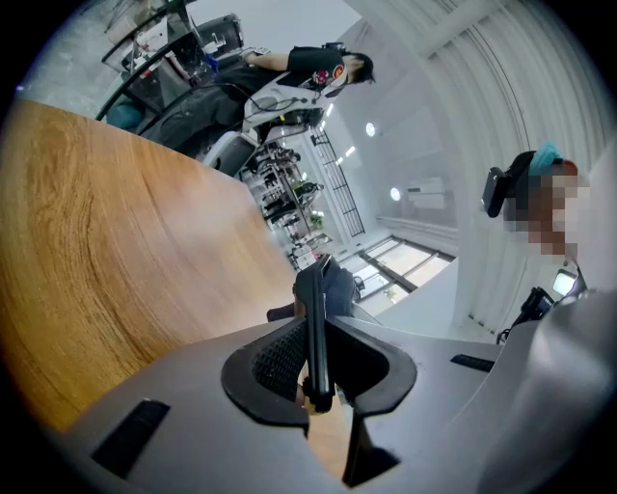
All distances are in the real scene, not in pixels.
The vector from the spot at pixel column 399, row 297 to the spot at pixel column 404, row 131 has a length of 17.2 feet.
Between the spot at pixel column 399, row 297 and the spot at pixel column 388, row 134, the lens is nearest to the spot at pixel column 399, row 297.
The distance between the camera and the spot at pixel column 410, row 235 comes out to 17.2 feet.
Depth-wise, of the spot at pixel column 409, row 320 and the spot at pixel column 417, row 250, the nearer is the spot at pixel column 409, row 320.
